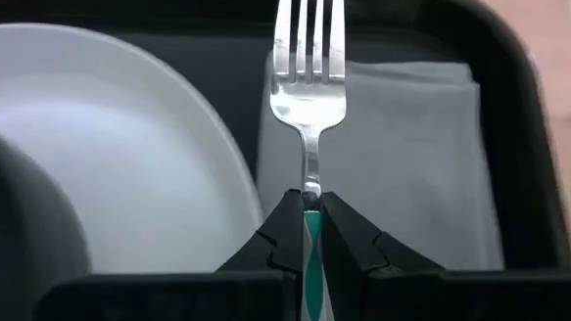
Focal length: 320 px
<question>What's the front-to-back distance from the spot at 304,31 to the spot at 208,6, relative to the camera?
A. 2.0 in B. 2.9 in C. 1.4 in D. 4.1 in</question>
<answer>A</answer>
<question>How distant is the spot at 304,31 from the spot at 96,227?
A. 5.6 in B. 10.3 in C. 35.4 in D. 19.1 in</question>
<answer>A</answer>
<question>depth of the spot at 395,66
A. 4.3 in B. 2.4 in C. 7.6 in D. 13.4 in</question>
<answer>C</answer>
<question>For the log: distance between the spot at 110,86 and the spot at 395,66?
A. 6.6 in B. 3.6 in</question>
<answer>A</answer>
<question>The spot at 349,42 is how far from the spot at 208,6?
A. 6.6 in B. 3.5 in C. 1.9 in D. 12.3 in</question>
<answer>B</answer>
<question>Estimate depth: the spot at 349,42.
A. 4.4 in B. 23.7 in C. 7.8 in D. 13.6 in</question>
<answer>C</answer>
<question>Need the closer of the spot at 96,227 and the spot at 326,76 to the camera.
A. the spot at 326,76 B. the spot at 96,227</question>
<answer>A</answer>
